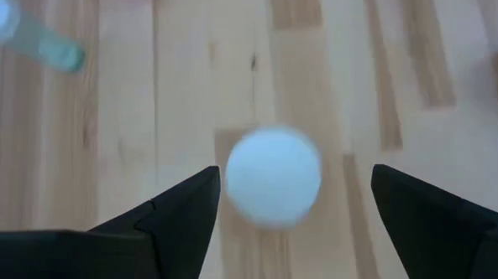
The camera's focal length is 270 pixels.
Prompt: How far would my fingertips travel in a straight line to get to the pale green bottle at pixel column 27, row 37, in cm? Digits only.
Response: 18.6

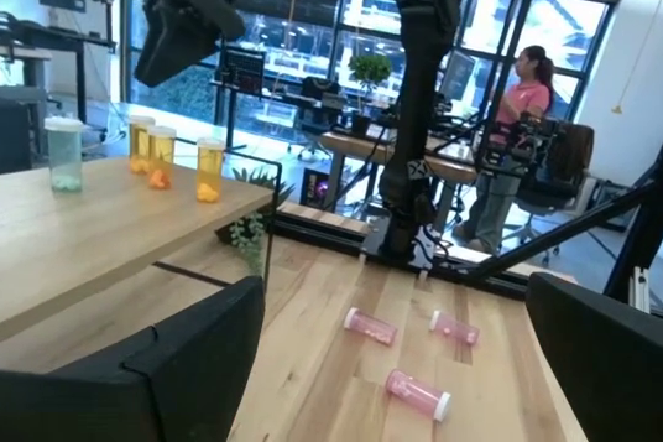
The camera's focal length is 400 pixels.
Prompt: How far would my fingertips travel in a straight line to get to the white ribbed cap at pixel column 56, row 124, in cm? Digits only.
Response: 35.9

